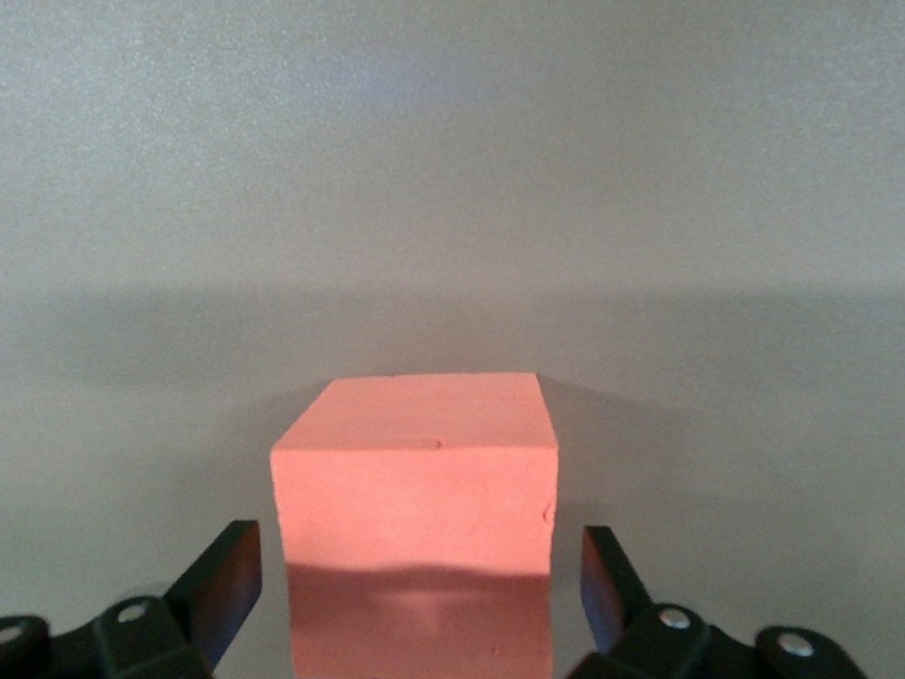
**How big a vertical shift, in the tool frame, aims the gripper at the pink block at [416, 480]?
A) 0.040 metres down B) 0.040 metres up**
B)

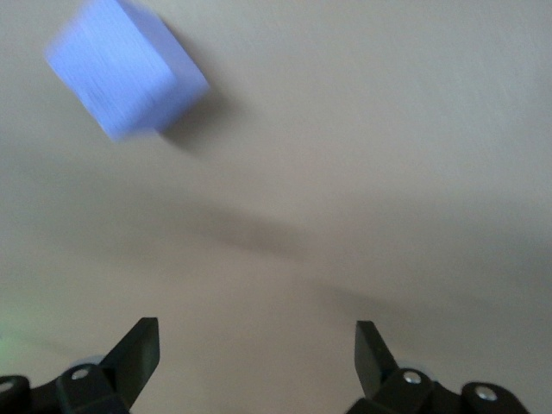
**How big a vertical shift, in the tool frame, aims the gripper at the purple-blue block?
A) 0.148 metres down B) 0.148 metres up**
B)

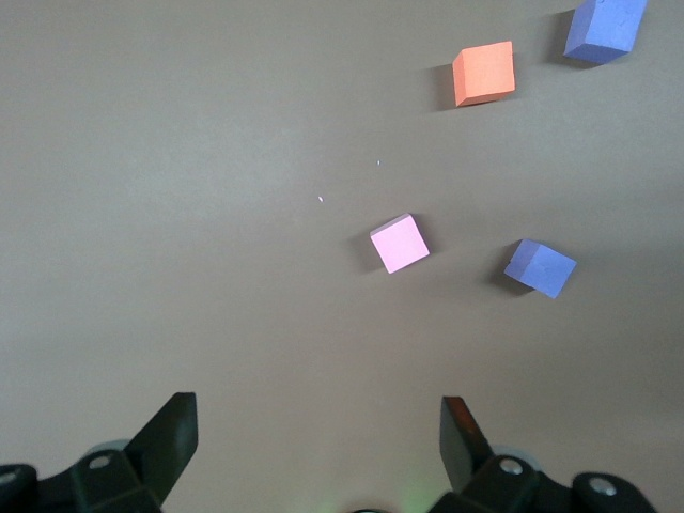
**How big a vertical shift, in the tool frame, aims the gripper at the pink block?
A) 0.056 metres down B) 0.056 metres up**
B)

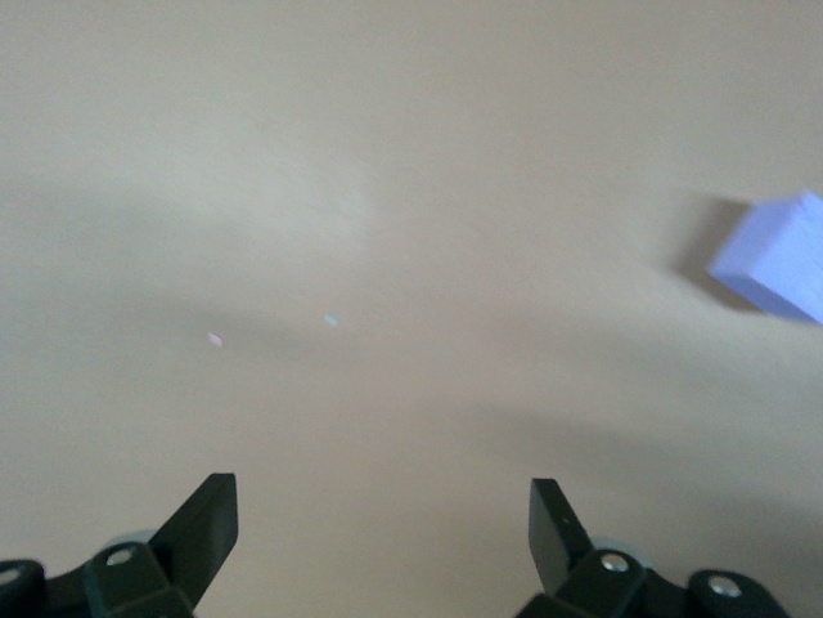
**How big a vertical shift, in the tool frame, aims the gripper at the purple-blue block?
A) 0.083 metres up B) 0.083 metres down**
A)

